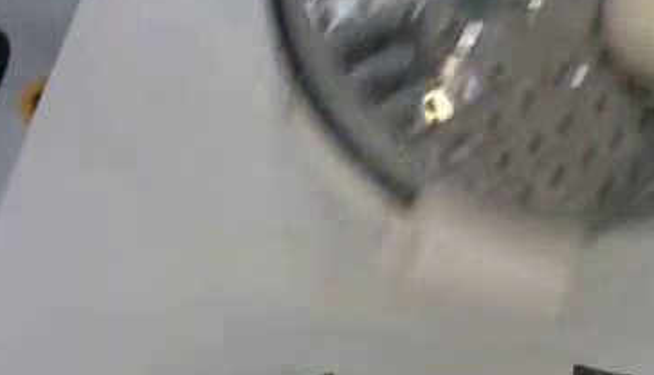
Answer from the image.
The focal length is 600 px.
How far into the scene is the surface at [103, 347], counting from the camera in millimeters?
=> 430 millimeters
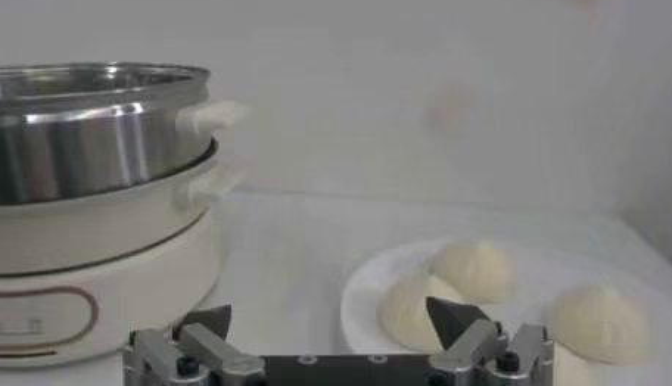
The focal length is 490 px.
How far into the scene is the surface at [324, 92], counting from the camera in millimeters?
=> 732 millimeters
